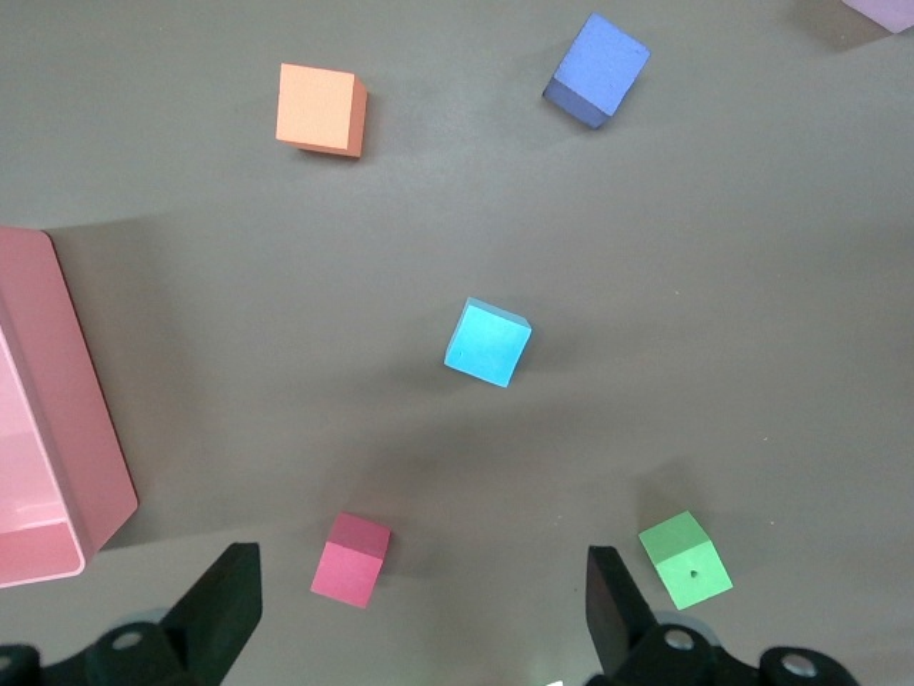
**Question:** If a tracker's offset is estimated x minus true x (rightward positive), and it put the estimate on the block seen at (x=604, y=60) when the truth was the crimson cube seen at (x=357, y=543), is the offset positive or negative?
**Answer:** positive

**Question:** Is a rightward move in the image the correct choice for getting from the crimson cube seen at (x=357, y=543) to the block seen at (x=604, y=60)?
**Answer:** yes

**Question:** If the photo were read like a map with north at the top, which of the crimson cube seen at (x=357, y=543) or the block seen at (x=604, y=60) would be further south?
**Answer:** the crimson cube

